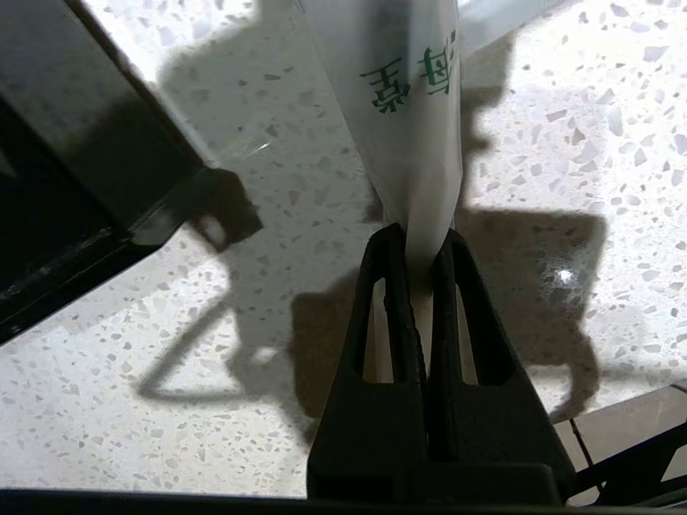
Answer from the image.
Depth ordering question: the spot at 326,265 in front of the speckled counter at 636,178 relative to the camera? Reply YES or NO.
NO

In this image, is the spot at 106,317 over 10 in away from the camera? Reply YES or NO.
NO

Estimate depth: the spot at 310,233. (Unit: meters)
0.143

